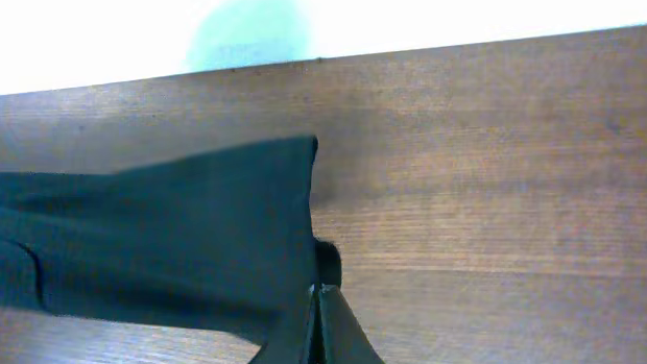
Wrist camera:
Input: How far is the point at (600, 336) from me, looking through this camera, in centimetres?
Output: 16.7 cm
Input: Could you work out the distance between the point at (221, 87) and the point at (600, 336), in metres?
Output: 0.276 m
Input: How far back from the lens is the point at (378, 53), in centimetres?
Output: 23.7 cm
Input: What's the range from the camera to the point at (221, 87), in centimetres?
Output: 25.9 cm
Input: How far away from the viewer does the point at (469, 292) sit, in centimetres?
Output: 18.5 cm
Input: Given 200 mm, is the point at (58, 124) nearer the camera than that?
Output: no
